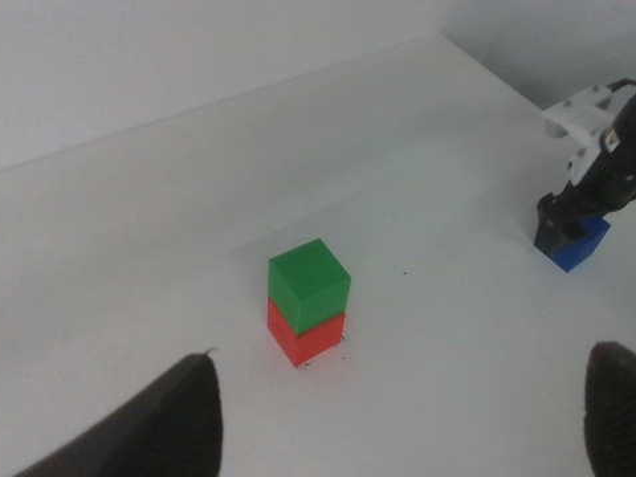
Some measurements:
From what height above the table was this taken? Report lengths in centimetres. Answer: about 49.2 cm
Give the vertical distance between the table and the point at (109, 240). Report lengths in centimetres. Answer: about 0.0 cm
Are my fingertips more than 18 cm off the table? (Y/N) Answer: Y
